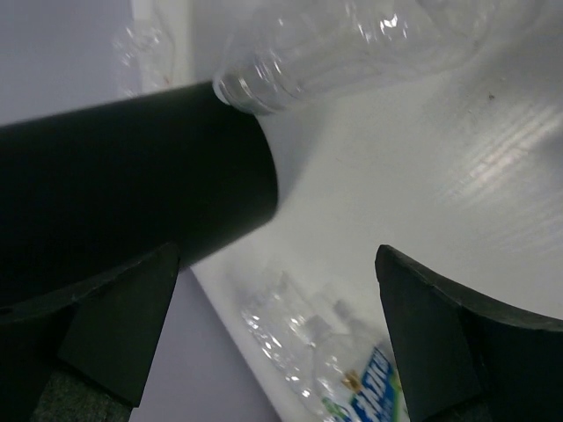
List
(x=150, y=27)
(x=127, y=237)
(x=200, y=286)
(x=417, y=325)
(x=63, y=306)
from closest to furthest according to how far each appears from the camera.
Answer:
(x=63, y=306) → (x=417, y=325) → (x=127, y=237) → (x=150, y=27) → (x=200, y=286)

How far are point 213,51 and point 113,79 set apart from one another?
11.96 inches

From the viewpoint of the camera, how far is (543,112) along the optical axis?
144mm

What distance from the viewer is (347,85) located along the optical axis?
22.2 centimetres

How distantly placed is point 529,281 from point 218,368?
82.3cm

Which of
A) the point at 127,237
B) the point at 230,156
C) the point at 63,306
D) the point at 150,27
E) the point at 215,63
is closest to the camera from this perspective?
the point at 63,306

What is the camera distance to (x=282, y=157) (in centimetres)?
32.1

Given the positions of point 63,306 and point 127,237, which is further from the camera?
point 127,237

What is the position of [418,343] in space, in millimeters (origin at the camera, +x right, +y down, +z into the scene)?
(38, 39, 100)

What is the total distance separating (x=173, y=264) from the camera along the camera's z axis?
14.8 cm

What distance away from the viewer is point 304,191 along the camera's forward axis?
31.4 cm

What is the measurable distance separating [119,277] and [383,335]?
0.858 ft

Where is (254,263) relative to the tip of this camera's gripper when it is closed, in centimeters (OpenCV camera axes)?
(-4.4, 6.0, 34.7)

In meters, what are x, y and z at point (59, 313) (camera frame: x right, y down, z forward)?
(-0.051, 0.023, 0.076)

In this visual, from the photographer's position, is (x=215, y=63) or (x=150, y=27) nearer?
(x=215, y=63)

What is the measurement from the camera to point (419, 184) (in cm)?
20.9

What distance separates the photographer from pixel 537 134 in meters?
0.149

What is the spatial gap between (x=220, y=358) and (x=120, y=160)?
2.396ft

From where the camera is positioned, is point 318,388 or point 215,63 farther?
point 215,63

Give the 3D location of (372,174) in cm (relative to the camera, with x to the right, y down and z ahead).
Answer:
(5.7, -2.3, 23.7)

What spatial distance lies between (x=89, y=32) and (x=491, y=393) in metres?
0.589

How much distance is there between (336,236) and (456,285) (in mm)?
205

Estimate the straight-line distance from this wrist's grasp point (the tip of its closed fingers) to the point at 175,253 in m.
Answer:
0.044

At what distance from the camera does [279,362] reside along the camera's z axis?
1.341 feet

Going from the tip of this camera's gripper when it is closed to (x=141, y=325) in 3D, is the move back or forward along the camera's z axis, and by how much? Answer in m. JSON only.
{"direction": "back", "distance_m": 0.035}

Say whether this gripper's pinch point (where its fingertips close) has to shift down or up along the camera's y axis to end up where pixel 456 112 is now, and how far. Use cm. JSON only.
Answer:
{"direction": "up", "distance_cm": 6.7}

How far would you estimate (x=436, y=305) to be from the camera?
8.8 cm
